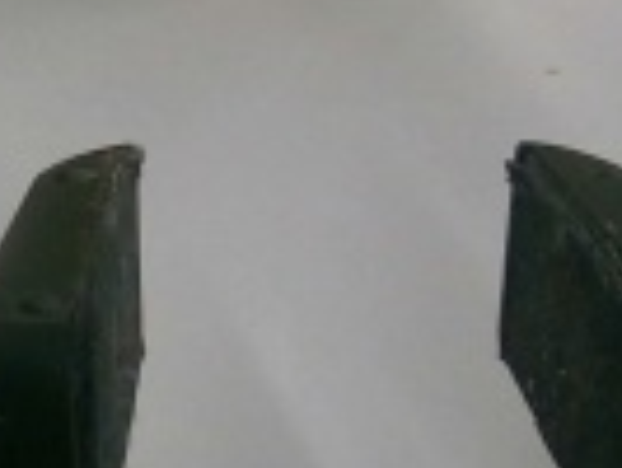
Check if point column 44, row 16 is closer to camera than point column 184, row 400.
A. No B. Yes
A.
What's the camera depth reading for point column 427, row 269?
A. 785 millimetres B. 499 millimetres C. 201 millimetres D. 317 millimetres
C.
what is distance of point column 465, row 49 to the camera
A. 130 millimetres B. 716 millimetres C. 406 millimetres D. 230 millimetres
D.
